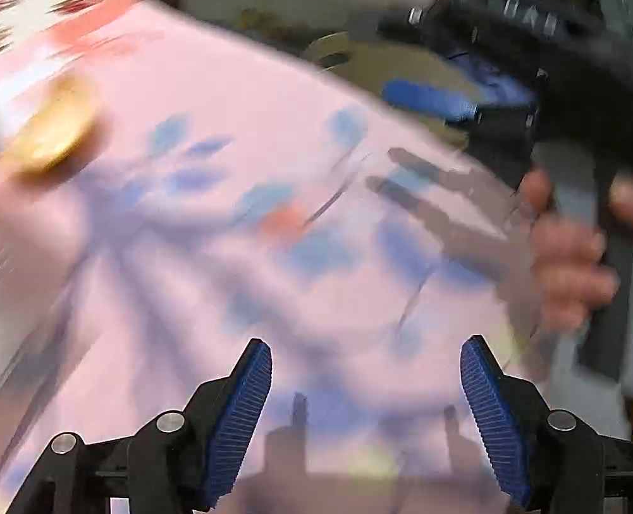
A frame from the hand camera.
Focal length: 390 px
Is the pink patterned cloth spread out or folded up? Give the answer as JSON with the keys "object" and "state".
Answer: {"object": "pink patterned cloth", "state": "spread out"}
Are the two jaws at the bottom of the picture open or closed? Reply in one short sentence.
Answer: The gripper is open, with its two jaws spread apart.
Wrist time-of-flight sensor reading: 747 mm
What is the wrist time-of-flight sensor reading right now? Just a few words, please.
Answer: 747 mm
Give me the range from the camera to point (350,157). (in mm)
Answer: 266 mm
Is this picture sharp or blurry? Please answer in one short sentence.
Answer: The picture is blurry, with much of the scene smeared.
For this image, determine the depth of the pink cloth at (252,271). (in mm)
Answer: 198 mm
